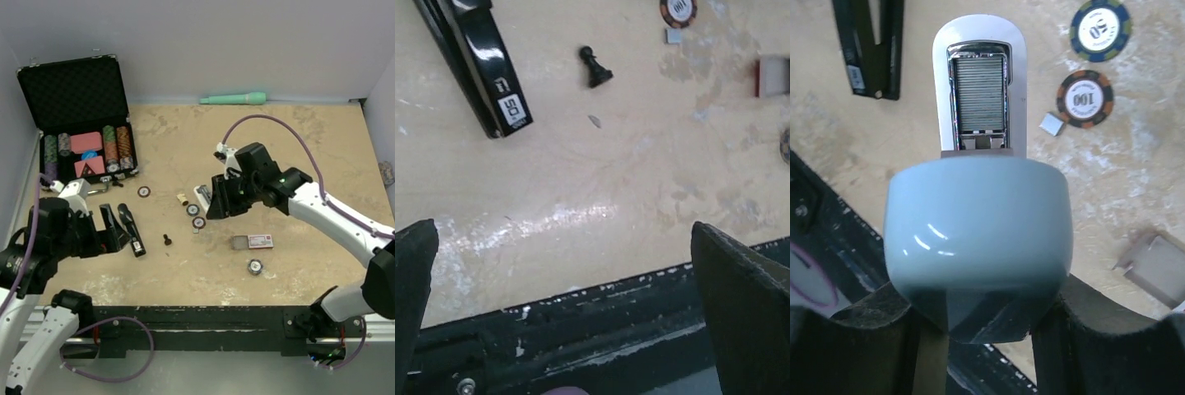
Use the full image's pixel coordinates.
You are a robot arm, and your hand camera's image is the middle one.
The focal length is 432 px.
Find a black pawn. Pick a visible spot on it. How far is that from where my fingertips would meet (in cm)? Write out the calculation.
Where the fingertips would meet: pixel (563, 229), depth ≈ 14.8 cm
Black pawn: pixel (594, 68), depth ≈ 33.8 cm
Forward = object depth − fingertip depth = 33.8 − 14.8 = 19.0 cm
Right of the fingertips ≈ 1.3 cm
Down from the fingertips ≈ -9.4 cm
Total distance = √(forward² + right² + down²) = √(19.0² + 1.3² + (-9.4)²) = 21.2 cm
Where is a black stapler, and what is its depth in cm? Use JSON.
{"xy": [460, 14], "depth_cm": 24.7}
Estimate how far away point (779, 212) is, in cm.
46.7
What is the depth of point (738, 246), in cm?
11.5
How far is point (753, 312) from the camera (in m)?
0.094
